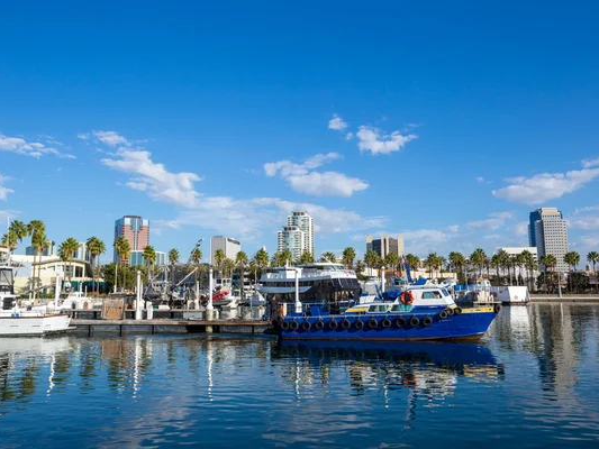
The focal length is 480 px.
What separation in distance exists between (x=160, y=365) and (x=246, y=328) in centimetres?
1659

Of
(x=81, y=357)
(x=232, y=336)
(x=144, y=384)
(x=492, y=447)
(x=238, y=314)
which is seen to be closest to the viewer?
(x=492, y=447)

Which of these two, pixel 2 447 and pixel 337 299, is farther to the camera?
pixel 337 299

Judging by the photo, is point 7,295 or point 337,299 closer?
point 7,295

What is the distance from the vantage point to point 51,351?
3284 cm

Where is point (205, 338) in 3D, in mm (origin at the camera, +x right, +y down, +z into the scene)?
(-8060, 9773, 40619)

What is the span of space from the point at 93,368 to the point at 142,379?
5086mm

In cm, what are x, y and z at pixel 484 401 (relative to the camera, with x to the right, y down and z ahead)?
(712, 681, 1830)

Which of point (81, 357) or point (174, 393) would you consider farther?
point (81, 357)

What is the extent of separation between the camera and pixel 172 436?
14387 mm

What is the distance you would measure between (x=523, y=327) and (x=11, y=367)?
45468mm

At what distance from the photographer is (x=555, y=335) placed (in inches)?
1622

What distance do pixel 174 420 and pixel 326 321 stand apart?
2243 centimetres

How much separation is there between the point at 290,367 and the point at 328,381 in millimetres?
4355

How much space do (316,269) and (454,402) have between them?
5338 cm

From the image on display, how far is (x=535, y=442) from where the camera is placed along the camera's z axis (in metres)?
13.6

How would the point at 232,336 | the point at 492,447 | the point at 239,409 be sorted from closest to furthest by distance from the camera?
the point at 492,447 → the point at 239,409 → the point at 232,336

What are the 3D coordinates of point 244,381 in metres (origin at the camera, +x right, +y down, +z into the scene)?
(-2.63, 7.51, 22.75)

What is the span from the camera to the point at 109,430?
14988 millimetres

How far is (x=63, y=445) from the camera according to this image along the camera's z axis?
13689 mm

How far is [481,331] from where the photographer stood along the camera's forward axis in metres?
34.8

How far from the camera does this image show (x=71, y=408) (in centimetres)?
1774

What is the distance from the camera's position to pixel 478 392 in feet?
65.0
